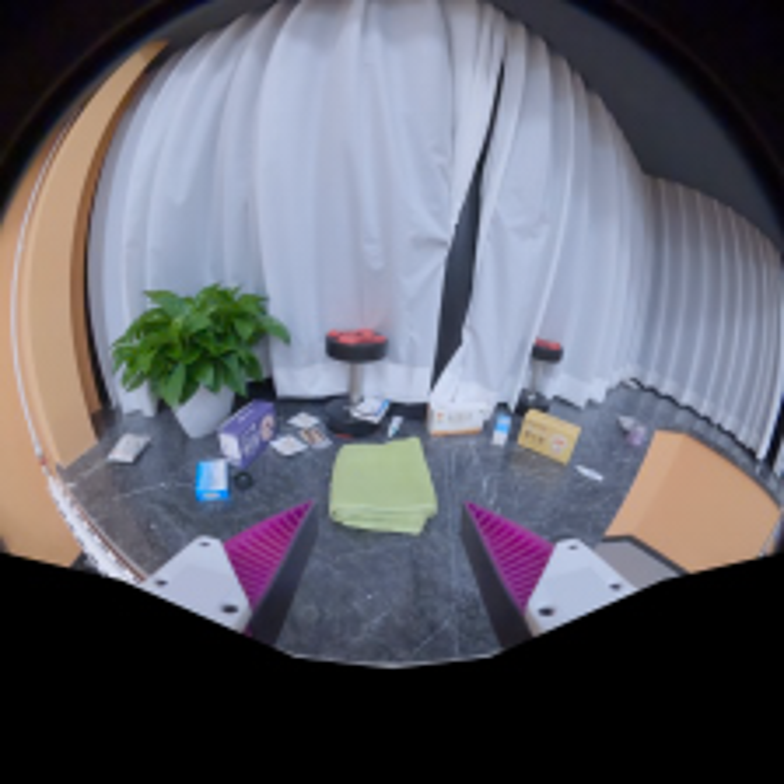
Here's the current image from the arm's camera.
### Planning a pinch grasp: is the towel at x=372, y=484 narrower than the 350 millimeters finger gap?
yes

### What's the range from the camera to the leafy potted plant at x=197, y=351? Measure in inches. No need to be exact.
22 inches, roughly.

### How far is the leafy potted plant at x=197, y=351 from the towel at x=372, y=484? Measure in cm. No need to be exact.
Just about 46 centimeters.

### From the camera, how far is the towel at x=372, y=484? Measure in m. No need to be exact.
I'd estimate 0.58 meters.

